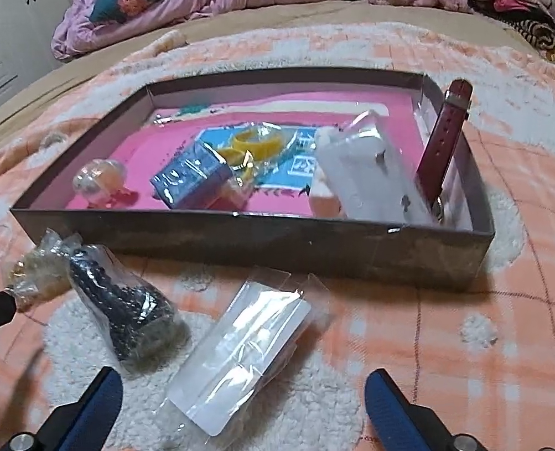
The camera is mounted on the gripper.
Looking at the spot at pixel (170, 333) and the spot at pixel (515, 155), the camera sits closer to the spot at pixel (170, 333).
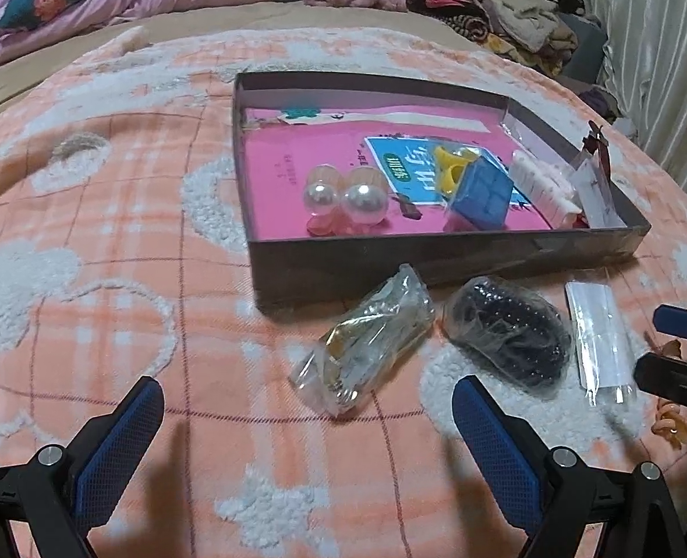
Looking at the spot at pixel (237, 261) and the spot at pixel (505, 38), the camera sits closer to the spot at pixel (237, 261).
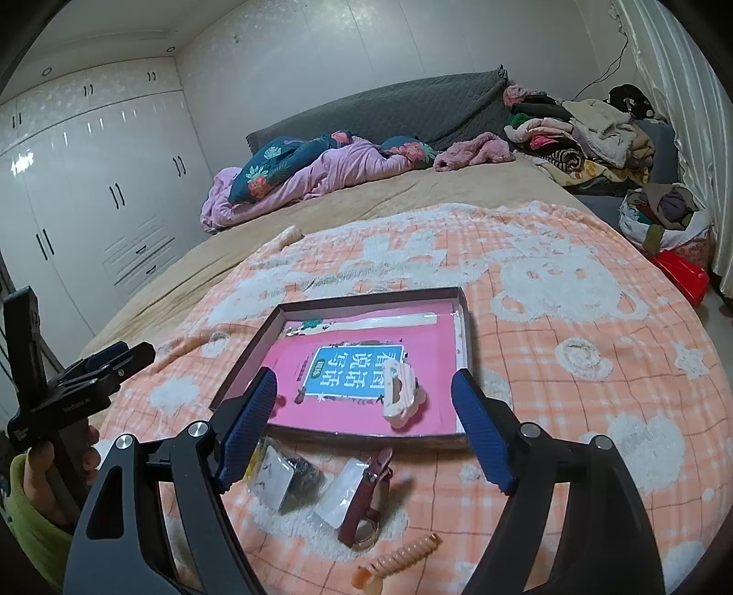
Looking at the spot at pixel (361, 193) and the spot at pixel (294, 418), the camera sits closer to the spot at pixel (294, 418).
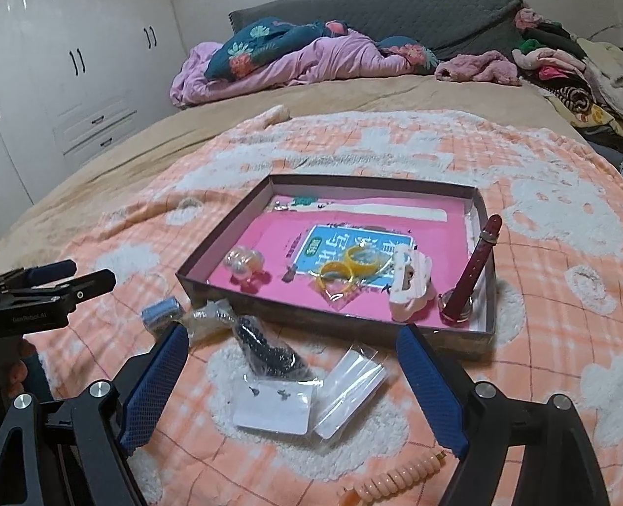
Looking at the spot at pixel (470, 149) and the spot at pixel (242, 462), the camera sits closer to the spot at pixel (242, 462).
